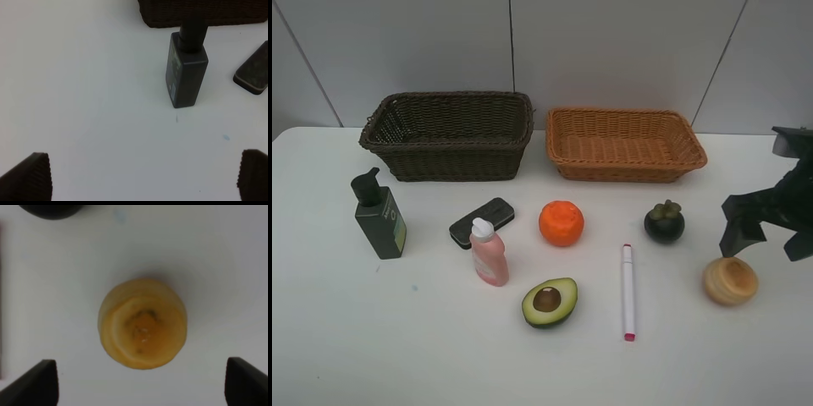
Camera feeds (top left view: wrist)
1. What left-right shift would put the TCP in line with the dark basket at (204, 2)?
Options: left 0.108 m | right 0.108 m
right 0.108 m
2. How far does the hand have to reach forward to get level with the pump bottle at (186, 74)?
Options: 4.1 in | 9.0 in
9.0 in
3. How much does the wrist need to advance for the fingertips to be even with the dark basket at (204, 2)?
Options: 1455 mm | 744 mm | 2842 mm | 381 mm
381 mm
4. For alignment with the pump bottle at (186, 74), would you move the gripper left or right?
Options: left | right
right
